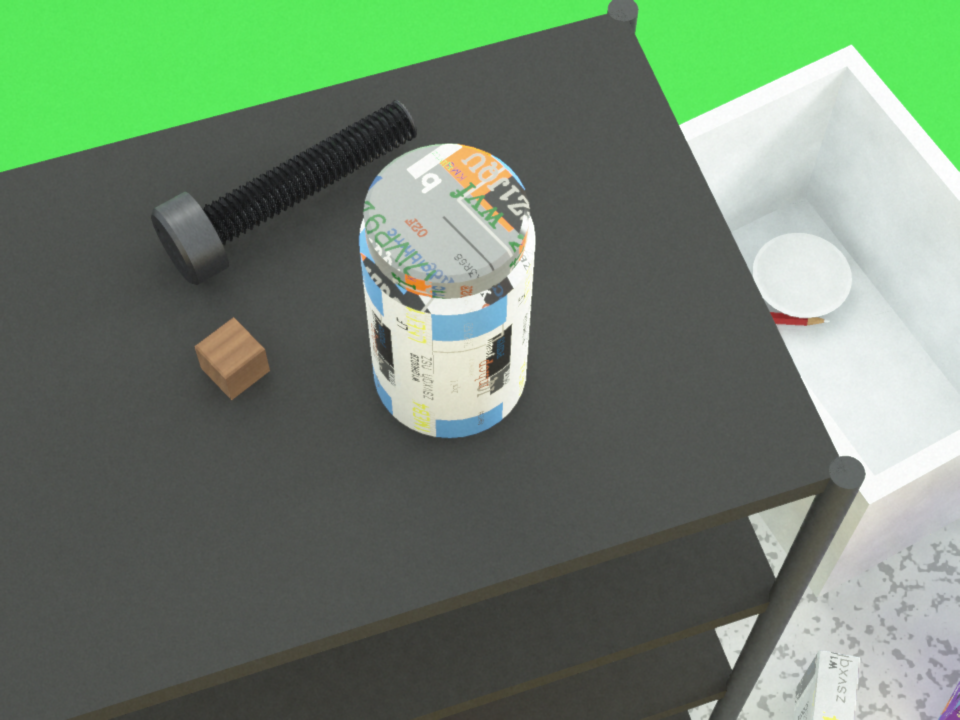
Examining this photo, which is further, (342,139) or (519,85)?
(519,85)

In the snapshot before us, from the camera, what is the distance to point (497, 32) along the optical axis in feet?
7.97

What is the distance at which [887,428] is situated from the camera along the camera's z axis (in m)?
1.21

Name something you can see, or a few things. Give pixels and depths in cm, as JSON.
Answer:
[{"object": "jar", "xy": [448, 288], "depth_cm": 57.1}, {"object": "bolt", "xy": [272, 192], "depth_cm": 70.7}]

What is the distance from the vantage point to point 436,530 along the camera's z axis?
66.0 cm

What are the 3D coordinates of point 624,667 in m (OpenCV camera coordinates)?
(0.085, 0.181, 0.948)

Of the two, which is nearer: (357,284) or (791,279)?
(357,284)

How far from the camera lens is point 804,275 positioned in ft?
4.13

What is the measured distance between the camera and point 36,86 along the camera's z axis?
2376 millimetres

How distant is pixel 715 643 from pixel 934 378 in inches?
14.72

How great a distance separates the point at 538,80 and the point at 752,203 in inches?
20.82

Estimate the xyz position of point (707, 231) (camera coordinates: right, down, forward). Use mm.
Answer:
(103, -58, 729)

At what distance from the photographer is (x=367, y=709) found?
30.70 inches

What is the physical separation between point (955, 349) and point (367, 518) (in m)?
0.67

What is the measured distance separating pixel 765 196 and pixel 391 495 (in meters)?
0.68

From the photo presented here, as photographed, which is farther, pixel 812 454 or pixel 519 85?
pixel 519 85

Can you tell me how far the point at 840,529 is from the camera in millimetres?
1054

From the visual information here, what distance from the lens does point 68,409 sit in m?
0.69
